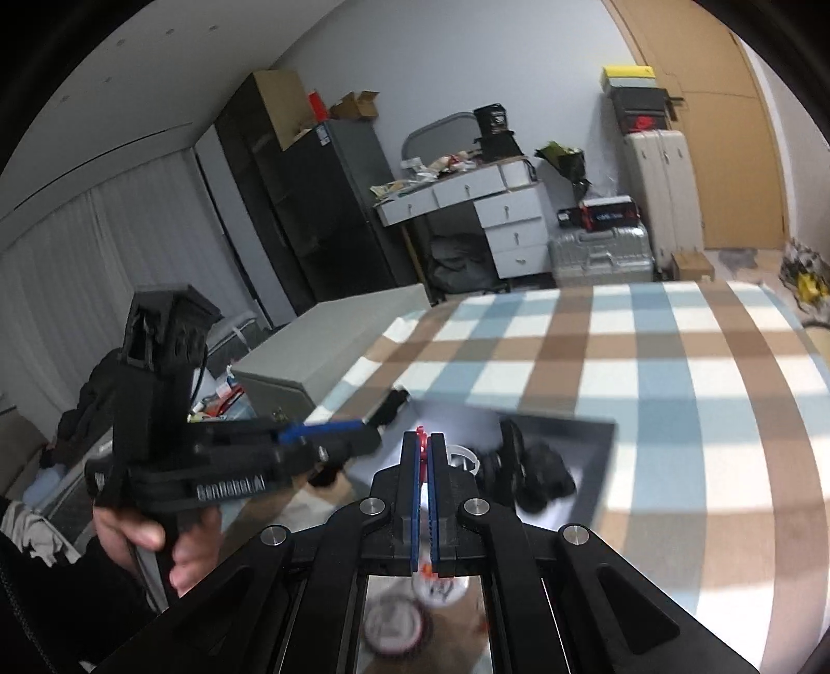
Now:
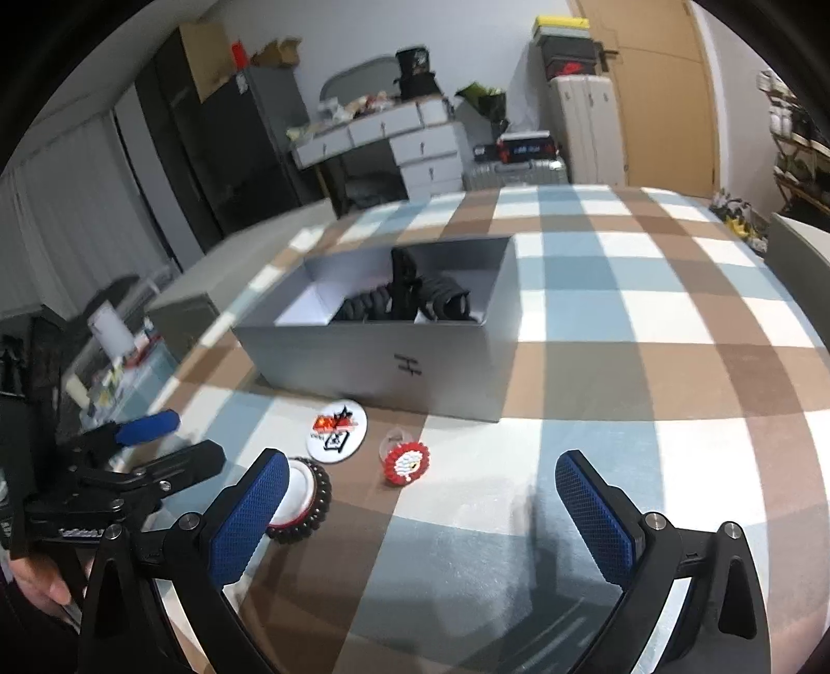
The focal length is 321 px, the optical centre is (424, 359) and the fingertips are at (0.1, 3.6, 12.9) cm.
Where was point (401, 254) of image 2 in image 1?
[509, 423]
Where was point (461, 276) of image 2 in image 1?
[565, 445]
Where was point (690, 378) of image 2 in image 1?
[741, 550]
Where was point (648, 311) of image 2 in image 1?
[724, 475]
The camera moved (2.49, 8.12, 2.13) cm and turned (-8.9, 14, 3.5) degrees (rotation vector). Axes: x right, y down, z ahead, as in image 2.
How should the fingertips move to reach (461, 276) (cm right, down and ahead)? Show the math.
Match in image 1: (565, 445)
Lens distortion: too large to triangulate
Depth by eye ≈ 21.7 cm
Right of the camera ≈ 2.6 cm
Down from the camera ≈ -5.8 cm
From the fingertips = (right, down, depth) − fingertips = (2.6, -5.8, 21.7) − (0.1, 3.6, 12.9) = (2.5, -9.4, 8.8) cm
If I closed now, would that point be between the fingertips? no
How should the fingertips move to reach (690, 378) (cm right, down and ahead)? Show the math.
Match in image 1: (741, 550)
Lens distortion: too large to triangulate
Depth by eye ≈ 14.1 cm
Right of the camera ≈ 15.8 cm
Down from the camera ≈ 1.2 cm
From the fingertips = (right, down, depth) − fingertips = (15.8, 1.2, 14.1) − (0.1, 3.6, 12.9) = (15.7, -2.4, 1.2) cm
If I closed now, would that point be between the fingertips? no
